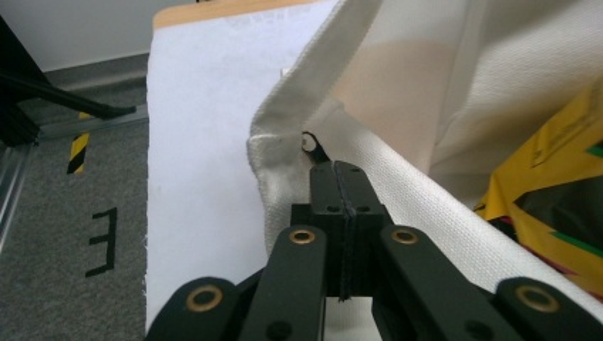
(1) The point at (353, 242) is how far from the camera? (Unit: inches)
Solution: 3.1 in
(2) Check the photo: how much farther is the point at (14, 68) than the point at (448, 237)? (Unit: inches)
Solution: 34.9 in
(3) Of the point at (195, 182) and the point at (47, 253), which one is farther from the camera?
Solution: the point at (47, 253)
